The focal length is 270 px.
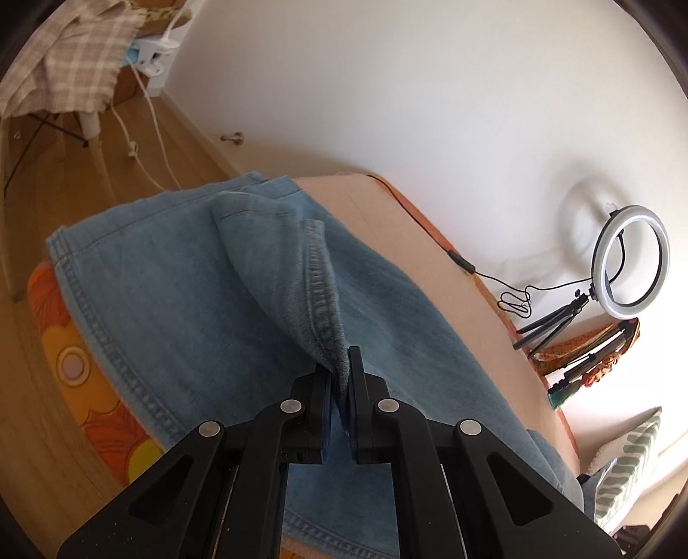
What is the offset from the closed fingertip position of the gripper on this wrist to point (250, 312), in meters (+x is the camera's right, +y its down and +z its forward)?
(-0.055, -0.019, 0.029)

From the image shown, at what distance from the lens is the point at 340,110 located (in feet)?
1.782

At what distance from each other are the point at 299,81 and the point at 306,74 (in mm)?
29

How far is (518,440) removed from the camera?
15.2 cm

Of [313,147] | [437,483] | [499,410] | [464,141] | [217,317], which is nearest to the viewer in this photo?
[437,483]

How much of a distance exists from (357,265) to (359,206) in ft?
0.565

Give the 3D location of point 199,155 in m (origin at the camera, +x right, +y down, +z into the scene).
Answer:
(-0.484, -0.454, 0.752)

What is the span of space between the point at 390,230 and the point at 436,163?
257 mm

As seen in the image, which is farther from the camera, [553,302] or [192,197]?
[553,302]

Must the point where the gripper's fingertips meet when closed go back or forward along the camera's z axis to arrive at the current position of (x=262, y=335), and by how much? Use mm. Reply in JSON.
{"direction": "forward", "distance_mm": 24}

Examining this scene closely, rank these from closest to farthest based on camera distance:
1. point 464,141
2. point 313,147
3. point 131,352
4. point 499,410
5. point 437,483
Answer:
1. point 437,483
2. point 131,352
3. point 499,410
4. point 464,141
5. point 313,147

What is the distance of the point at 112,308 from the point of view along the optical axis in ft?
0.337

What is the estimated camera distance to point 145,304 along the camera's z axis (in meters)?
0.118

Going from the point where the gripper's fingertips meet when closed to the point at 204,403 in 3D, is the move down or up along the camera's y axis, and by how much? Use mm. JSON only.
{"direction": "down", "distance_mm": 23}

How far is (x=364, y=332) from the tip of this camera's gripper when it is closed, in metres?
0.049

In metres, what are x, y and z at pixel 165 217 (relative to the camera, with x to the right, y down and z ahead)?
(-0.125, -0.049, 0.158)

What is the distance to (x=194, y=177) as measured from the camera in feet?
2.236

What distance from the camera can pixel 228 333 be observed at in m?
0.142

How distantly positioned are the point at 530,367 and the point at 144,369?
658 millimetres

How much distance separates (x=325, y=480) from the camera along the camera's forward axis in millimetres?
116

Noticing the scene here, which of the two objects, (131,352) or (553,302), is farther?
(553,302)

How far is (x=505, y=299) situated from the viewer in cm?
53.9

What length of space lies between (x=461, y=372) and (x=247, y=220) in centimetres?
18.6

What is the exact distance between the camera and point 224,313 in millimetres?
148

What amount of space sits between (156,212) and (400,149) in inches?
20.42

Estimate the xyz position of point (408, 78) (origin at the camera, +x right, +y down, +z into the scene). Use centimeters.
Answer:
(15.1, -45.4, 43.9)

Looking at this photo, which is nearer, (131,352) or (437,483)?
(437,483)
